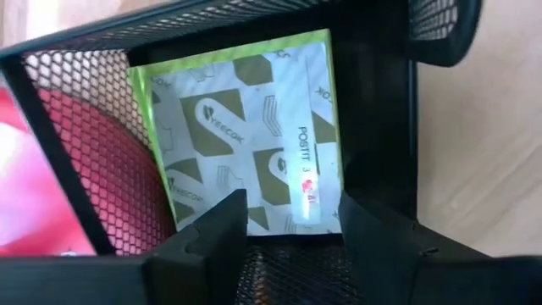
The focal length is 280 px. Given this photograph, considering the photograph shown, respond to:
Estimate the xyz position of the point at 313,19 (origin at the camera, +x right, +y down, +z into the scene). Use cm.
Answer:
(1.4, -4.7, 9.5)

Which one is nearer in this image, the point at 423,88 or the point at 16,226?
the point at 423,88

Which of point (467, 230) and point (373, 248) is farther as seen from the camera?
point (467, 230)

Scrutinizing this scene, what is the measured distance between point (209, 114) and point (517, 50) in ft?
0.34

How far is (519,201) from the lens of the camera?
0.343ft

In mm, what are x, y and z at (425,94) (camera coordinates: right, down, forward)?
(55, -22, 99)

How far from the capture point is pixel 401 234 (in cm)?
6.9

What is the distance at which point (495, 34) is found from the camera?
0.289ft

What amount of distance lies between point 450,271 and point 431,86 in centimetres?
6.9

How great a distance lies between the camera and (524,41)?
3.42 inches

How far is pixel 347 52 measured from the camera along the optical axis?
0.10 meters

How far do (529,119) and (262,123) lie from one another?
9.3cm

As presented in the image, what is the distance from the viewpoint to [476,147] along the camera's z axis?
102mm

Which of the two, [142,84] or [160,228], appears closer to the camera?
[142,84]

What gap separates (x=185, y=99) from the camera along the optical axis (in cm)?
9.8

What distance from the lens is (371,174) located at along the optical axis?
4.35 inches

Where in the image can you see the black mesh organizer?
(80, 127)

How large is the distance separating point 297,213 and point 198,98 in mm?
57
